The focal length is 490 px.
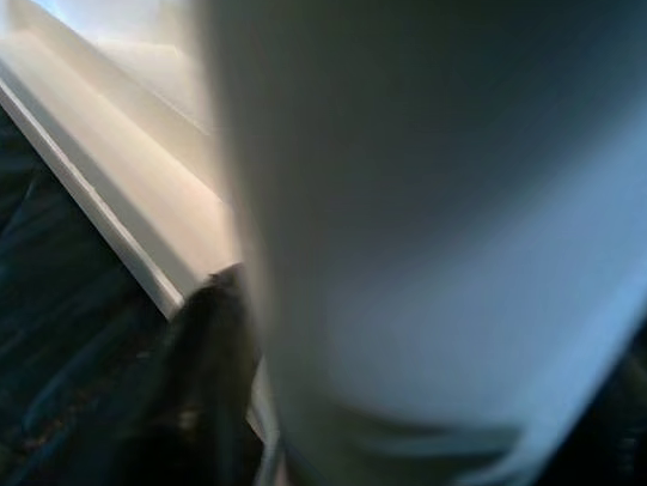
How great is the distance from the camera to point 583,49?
0.195 ft

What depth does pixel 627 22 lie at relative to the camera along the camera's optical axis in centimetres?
6.0

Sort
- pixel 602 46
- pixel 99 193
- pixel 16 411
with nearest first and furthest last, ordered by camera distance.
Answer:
pixel 602 46 < pixel 16 411 < pixel 99 193

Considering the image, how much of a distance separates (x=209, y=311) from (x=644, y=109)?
71mm

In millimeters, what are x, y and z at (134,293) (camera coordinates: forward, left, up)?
(160, 62, -17)

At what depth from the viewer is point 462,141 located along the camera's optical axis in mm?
63

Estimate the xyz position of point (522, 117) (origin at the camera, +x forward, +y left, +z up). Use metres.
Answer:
(0.061, -0.025, 0.016)

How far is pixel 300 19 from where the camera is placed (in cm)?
7.4

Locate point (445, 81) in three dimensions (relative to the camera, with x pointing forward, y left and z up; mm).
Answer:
(61, -15, 20)

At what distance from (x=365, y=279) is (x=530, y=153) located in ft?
0.092

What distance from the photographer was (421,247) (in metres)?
0.067

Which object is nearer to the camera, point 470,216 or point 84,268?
point 470,216

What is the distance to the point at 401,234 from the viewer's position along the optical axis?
0.221 ft

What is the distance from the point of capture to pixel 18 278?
0.169 m

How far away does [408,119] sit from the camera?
63mm

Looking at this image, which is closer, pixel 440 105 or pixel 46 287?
pixel 440 105

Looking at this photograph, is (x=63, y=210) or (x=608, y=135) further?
(x=63, y=210)

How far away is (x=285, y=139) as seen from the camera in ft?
0.229

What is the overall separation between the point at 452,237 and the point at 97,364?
0.117m

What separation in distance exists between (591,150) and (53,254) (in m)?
0.176

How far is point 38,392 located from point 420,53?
13.5 cm

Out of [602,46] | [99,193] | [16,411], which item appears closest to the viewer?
[602,46]
